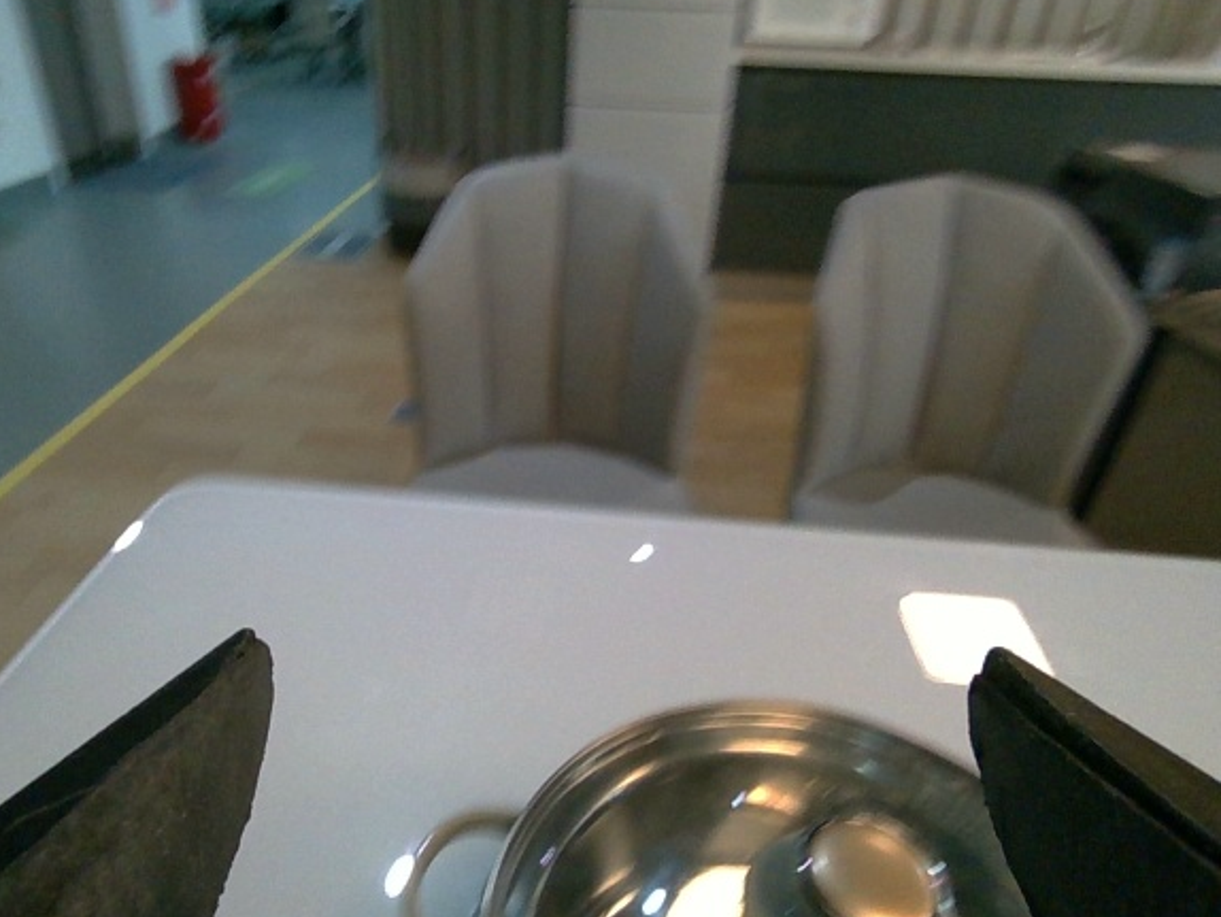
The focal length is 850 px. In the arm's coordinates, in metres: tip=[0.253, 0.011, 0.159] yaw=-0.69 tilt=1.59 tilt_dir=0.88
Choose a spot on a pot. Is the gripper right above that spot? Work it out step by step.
Pot: pixel (562, 881)
Going straight down, the gripper lands: below the image
Gap right in the image ≈ 0.010 m
Gap up in the image ≈ 0.146 m
Image right, in the arm's axes = (cos(yaw), sin(yaw)) = (cos(-0.69), sin(-0.69)) = (0.771, -0.637)
Image up, in the arm's axes = (-sin(yaw), cos(yaw)) = (0.637, 0.771)
Move = gap right * image right + gap up * image up = 0.010 * (0.771, -0.637) + 0.146 * (0.637, 0.771) = (0.101, 0.106) m
New position = tip + move = (0.253, 0.011) + (0.101, 0.106) = (0.354, 0.117) m
Distance to move = sqrt(0.101^2 + 0.106^2) = 0.146 m
Lined up (within 0.02 m)? 0.146 >= 0.02, so no
